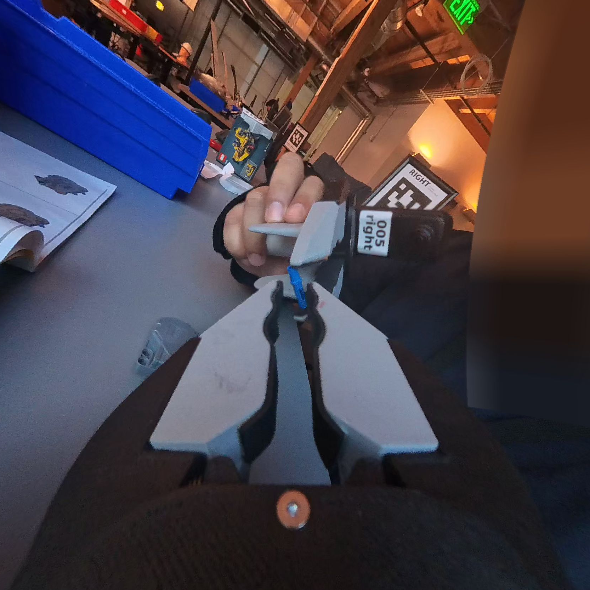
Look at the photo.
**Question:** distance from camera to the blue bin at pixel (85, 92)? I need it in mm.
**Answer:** 356 mm.

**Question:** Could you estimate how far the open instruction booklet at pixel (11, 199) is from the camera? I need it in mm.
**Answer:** 238 mm.

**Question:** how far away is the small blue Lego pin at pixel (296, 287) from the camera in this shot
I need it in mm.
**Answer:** 144 mm.

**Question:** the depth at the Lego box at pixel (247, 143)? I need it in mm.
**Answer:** 886 mm.

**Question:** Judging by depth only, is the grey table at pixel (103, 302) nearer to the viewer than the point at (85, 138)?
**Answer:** Yes.

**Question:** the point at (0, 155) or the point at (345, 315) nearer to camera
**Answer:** The point at (345, 315).

